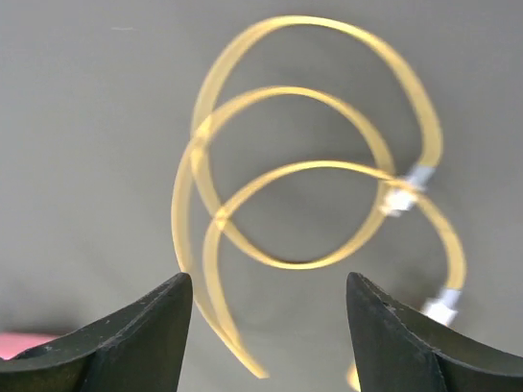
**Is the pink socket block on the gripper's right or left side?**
left

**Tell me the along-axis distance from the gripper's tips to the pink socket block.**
4.4 cm

